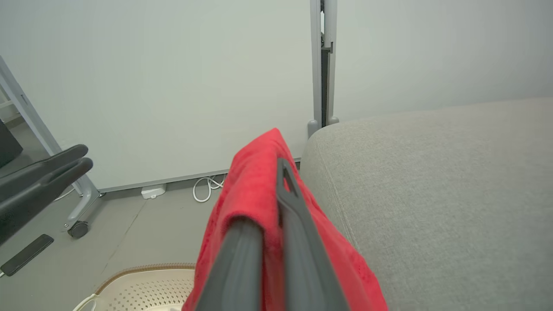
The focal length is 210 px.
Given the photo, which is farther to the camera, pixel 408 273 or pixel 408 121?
pixel 408 121

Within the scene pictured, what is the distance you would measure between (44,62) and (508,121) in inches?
47.13

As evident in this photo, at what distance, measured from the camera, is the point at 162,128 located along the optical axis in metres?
0.748

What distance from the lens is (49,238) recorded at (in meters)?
0.762

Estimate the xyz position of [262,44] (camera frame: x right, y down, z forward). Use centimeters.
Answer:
(-3.4, -33.2, 63.6)

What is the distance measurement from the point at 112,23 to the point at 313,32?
57.6 centimetres

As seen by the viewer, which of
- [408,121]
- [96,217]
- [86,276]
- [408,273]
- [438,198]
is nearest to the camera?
[408,273]

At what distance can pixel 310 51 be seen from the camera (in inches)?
25.93

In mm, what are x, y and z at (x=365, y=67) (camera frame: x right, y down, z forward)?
(305, -290, 695)

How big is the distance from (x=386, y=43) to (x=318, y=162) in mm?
510

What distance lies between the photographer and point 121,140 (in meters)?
0.758

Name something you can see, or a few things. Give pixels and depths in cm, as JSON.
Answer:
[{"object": "basket", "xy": [147, 282], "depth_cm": 47.5}]

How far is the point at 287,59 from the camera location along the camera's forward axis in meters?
0.666

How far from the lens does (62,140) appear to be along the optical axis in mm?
736

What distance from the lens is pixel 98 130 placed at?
0.729 meters

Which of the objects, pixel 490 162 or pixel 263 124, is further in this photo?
pixel 263 124

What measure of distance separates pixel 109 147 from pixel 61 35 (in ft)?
1.238

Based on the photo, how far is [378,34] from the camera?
25.24 inches
